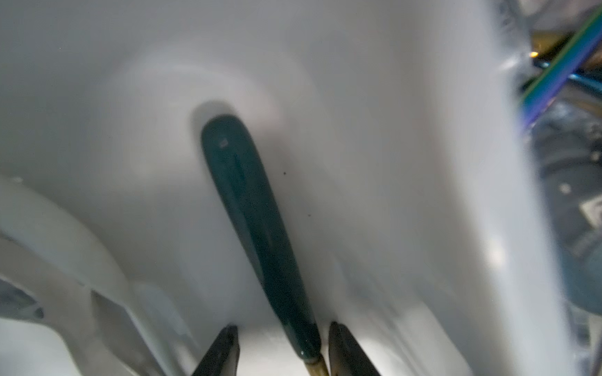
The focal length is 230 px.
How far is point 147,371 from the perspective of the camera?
0.085m

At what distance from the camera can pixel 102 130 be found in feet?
0.227

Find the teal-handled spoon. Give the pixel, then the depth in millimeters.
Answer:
[245,207], 72 millimeters

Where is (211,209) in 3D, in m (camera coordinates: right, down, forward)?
(-0.030, 0.007, 0.075)

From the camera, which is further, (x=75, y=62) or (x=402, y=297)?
(x=402, y=297)

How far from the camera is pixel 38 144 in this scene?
2.68 inches

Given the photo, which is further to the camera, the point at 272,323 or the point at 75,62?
the point at 272,323

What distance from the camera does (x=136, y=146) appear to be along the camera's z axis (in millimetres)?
69

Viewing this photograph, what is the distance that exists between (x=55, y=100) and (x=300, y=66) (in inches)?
2.95

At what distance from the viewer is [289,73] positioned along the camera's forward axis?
0.069 m

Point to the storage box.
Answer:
(354, 83)

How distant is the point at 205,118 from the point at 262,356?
8.5 centimetres

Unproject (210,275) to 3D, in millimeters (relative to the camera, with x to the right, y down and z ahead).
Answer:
(-32, 29, 80)

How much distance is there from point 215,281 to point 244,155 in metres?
0.044

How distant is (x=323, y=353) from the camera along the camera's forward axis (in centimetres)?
9.2

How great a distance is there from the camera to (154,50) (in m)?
0.066

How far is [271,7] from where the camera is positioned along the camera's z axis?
6.6 centimetres

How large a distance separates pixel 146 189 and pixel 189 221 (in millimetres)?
17
